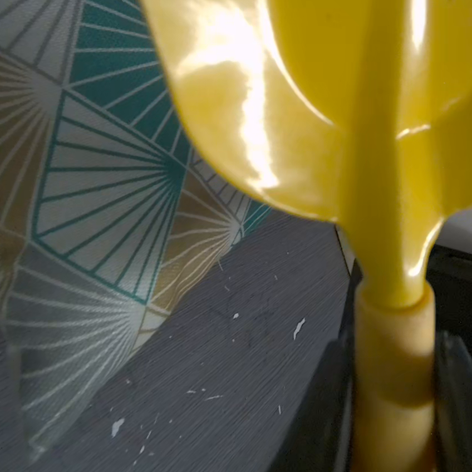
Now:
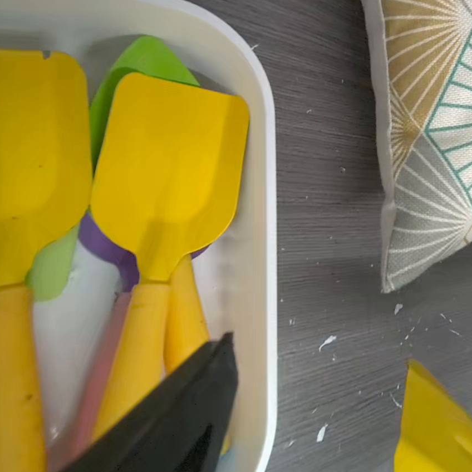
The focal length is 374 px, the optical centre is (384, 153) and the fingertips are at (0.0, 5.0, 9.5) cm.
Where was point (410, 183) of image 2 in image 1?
[27, 312]
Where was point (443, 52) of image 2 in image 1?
[26, 135]
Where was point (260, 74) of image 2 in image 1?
out of view
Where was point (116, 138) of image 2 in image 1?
out of view
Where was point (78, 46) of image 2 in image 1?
out of view
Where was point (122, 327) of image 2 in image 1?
out of view
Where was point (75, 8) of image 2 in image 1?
out of view
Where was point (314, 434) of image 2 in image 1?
out of view
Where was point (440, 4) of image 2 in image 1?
out of view
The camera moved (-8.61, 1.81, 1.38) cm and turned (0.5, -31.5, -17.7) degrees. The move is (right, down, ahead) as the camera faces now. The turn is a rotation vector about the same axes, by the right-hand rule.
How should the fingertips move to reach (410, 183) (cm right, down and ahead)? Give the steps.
In image 1: (27, 312)
Lens distortion: small
Without the rotation = (27, 312) rotated by (-0.5, 31.5, 17.7) degrees = (280, 213)
Parallax in x = 280 − 410 = -130 px
Pixels from centre = 280 − 384 = -104 px
Depth = (focal length × move right − pixels from centre × move ahead) / parallax = (374 × (-8.61) − (-104) × 1.38) / (-130) = (-3220.14 − (-143.52)) / (-130) = -3076.62 / (-130) = 23.7 cm
Right of the camera = (x − centre x) × depth / focal length = (410 − 384) × 23.7 / 374 = 1.6 cm
Down from the camera = (y − centre y) × depth / focal length = (183 − 153) × 23.7 / 374 = 1.9 cm
Offset = (right, down, depth) − fingertips = (1.6, 1.9, 23.7) − (0.0, 5.0, 9.5) = (1.6, -3.1, 14.2) cm
Between the fingers? no
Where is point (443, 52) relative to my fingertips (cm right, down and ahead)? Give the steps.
In image 1: (26, 135)
Lens distortion: small
Without the rotation = (26, 135) rotated by (-0.5, 31.5, 17.7) degrees = (315, 89)
Parallax in x = 315 − 443 = -128 px
Pixels from centre = 315 − 384 = -69 px
Depth = (focal length × move right − pixels from centre × move ahead) / parallax = (374 × (-8.61) − (-69) × 1.38) / (-128) = (-3220.14 − (-95.22)) / (-128) = -3124.92 / (-128) = 24.4 cm
Right of the camera ≈ 3.9 cm
Down from the camera ≈ -6.2 cm
Offset = (right, down, depth) − fingertips = (3.9, -6.2, 24.4) − (0.0, 5.0, 9.5) = (3.9, -11.2, 14.9) cm
Between the fingers? no
